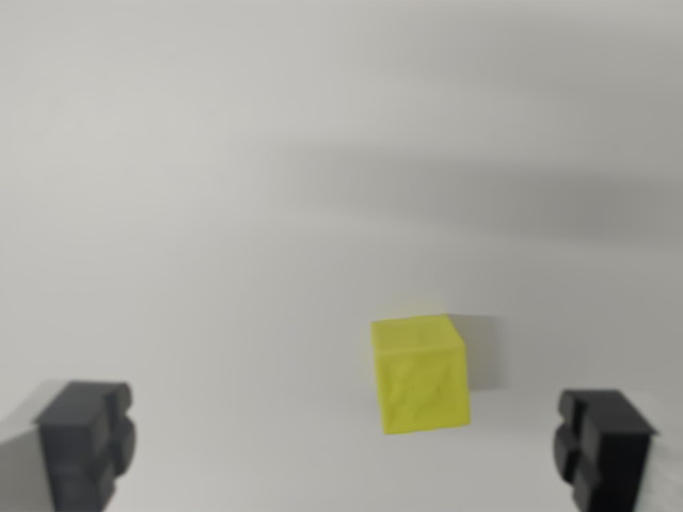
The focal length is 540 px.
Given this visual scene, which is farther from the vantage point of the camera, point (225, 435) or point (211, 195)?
point (225, 435)

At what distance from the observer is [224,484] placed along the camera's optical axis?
396mm

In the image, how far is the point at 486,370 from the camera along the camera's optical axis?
14.91 inches

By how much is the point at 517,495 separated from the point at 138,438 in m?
0.279

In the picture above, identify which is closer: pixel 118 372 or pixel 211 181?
pixel 211 181

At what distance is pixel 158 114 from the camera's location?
336 mm

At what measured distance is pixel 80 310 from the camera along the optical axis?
14.32 inches

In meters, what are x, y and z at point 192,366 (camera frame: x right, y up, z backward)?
(-0.109, -0.075, -0.374)

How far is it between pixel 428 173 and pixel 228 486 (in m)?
0.266

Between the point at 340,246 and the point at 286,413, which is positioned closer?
the point at 340,246

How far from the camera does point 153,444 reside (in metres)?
0.388

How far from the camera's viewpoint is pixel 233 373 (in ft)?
1.233

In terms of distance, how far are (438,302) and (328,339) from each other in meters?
0.079

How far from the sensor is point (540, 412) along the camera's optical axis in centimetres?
38.8

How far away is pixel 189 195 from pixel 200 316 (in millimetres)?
82

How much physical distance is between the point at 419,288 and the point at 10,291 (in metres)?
0.272

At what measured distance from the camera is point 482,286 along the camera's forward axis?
365mm

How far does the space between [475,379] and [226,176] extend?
21.9 centimetres

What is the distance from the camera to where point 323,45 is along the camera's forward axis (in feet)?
1.078

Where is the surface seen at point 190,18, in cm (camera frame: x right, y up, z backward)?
(-9.5, 14.2, -32.4)

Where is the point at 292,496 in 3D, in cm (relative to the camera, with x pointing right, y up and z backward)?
(-4.2, -17.6, -40.0)
